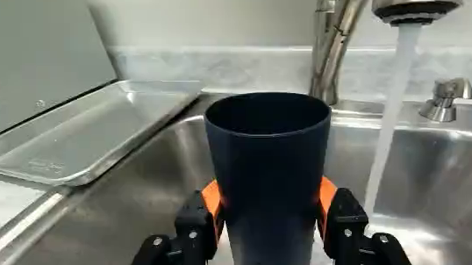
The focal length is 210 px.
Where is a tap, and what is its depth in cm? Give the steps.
Position in the image: (439, 109)
Endpoints: (436, 120), (460, 78)
Apparent size = √((460 − 436)² + (120 − 78)²) = 48 px
Physical size ≈ 7.6 cm
Distance from the camera = focal length × physical size / apparent size = 210 × 7.6 / 48 = 33.2 cm
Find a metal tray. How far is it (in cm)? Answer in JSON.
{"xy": [68, 146], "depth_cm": 32.2}
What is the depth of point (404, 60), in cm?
14.6
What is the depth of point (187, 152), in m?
0.39
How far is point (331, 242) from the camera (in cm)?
12.9
